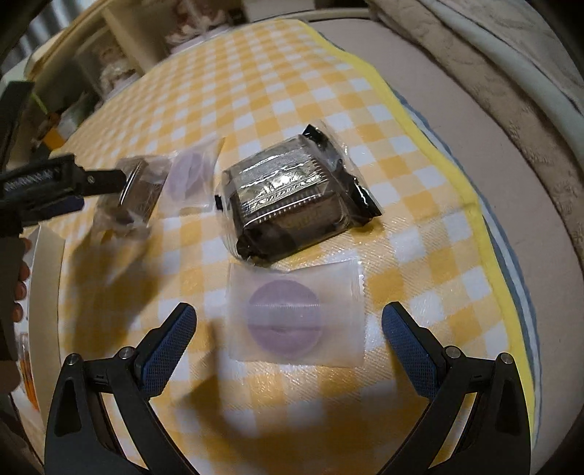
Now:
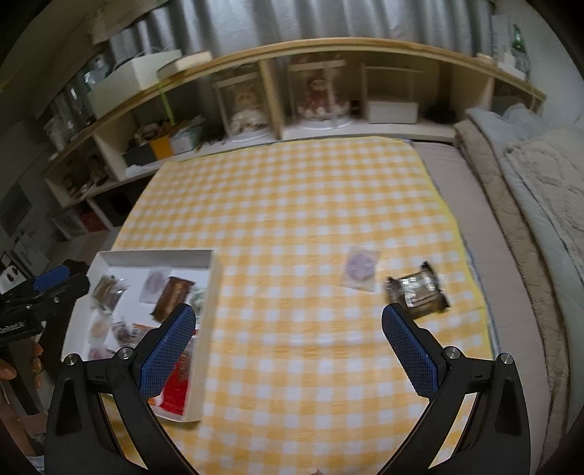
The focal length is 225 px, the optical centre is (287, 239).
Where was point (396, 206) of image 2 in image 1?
[262, 76]
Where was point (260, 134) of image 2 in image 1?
[130, 80]
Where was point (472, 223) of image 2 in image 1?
[410, 80]
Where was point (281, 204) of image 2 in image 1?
[118, 139]
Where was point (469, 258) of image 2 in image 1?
[418, 120]
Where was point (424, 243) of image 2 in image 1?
[309, 105]
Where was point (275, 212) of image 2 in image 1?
[111, 151]
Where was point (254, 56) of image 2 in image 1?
[95, 9]
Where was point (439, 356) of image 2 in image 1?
on the gripper
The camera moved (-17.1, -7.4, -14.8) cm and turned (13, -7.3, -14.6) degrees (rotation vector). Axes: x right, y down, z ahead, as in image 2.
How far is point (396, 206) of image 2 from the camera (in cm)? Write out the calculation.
Same point in image 1: (262, 76)
Lens distortion: too large to triangulate
Depth ≈ 40.0 cm
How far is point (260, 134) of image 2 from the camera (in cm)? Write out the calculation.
Same point in image 1: (130, 80)
Lens distortion: too large to triangulate
Depth ≈ 65.2 cm
